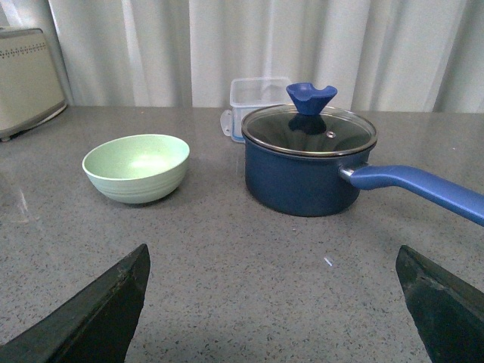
> What's the along-axis gap between the gripper tips and the green bowl at pixel (137, 169) (inches)?
About 12.4 in.
> On which side, left or right, of the fingers is the green bowl at pixel (137, 169)?
Left.
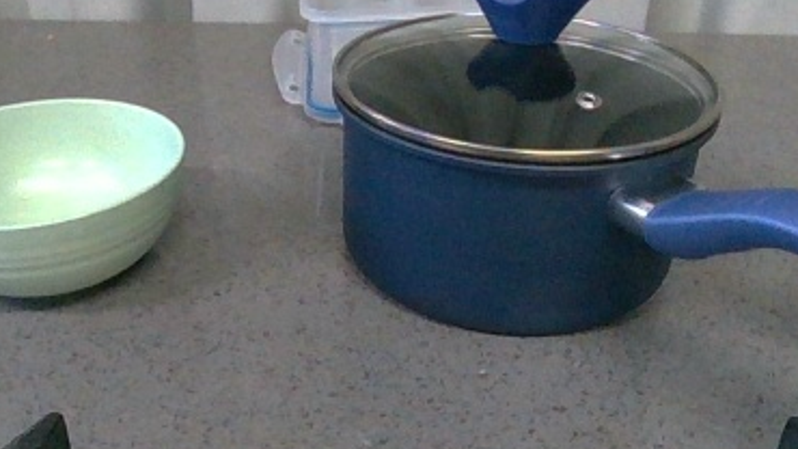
> What's the along-axis gap between the gripper tips and the green bowl at pixel (44, 197) (inches)?
About 12.5 in.
> On which side, left or right, of the fingers is the green bowl at pixel (44, 197)?
Left.
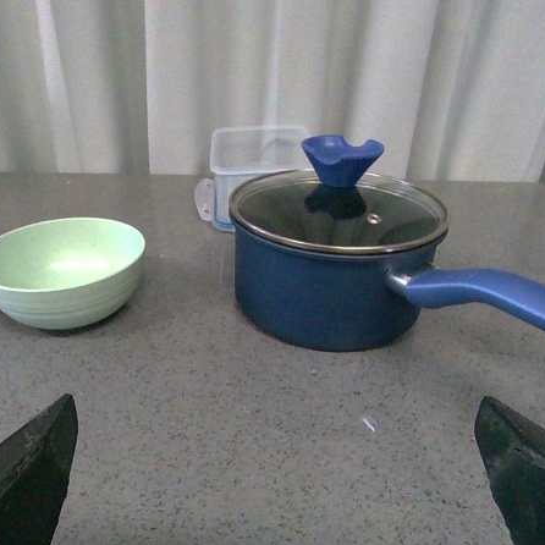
> What's the along-axis gap between the gripper tips and the green bowl at pixel (61, 274) (inches)?
About 12.5 in.
> On which side, left or right, of the fingers is the green bowl at pixel (61, 274)?
Left.
